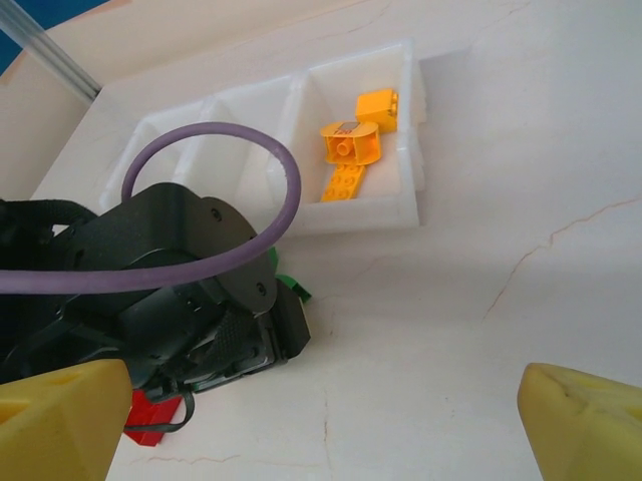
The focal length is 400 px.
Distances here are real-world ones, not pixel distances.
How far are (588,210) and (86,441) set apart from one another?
0.34 m

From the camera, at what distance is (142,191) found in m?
0.15

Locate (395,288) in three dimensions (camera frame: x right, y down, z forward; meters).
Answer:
(0.065, 0.040, 0.334)

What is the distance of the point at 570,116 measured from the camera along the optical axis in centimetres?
34.7

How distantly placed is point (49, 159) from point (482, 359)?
91.3cm

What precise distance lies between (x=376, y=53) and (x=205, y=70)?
1.359 ft

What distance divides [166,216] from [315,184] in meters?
0.27

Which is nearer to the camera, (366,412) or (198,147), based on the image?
(366,412)

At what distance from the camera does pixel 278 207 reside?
0.37 metres

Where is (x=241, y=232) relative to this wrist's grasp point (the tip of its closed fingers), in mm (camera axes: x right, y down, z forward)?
(-38, -37, 93)

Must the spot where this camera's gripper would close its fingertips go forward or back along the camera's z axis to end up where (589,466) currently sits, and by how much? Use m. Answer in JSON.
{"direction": "back", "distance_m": 0.022}

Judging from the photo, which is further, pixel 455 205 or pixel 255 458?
pixel 455 205

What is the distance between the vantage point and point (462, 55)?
1.447ft

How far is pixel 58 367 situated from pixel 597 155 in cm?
39.1

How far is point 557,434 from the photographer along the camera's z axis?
81 millimetres

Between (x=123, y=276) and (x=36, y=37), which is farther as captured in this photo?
(x=36, y=37)

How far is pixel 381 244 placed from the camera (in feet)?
1.19

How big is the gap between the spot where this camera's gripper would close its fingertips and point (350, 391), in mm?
229

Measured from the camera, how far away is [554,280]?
286mm

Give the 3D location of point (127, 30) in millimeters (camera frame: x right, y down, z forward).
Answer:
(-368, -405, 752)

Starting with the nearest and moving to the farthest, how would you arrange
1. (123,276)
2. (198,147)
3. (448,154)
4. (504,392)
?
(123,276)
(504,392)
(448,154)
(198,147)

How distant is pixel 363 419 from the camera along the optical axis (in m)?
0.29

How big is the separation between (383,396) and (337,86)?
0.31m

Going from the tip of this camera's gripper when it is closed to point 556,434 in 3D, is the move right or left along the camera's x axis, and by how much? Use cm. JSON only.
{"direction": "right", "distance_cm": 4.8}

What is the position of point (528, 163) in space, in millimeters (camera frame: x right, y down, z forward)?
(182, -67, 341)

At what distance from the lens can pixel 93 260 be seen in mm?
150

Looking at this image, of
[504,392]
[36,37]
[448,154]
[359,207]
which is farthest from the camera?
[36,37]
